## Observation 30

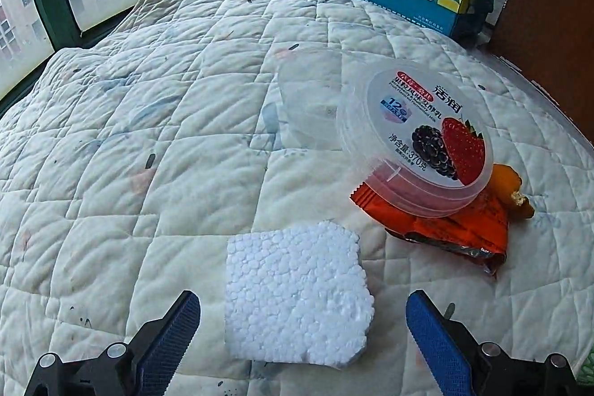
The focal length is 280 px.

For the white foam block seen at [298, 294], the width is 6 centimetres.
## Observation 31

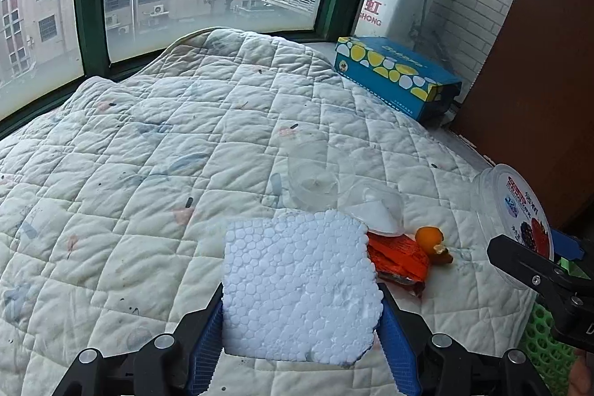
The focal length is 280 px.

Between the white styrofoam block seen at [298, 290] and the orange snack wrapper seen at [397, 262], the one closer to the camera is the white styrofoam block.
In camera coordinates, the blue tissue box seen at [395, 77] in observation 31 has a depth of 42 centimetres.
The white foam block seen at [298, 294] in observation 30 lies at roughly 11 centimetres from the camera.
